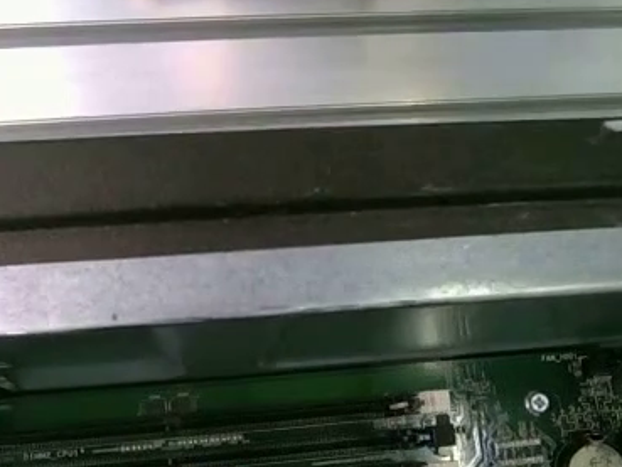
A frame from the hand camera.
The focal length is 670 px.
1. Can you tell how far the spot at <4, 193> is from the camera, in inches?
Close to 2.4 inches.
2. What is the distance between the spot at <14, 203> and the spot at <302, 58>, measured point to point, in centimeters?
Approximately 21.9 centimeters.
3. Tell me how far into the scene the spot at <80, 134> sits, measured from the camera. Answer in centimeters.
Close to 24.4 centimeters.
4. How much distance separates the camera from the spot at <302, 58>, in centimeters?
Roughly 26.9 centimeters.
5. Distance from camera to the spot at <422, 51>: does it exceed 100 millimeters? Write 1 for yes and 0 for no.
1
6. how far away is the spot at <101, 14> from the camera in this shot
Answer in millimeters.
261 millimeters from the camera.
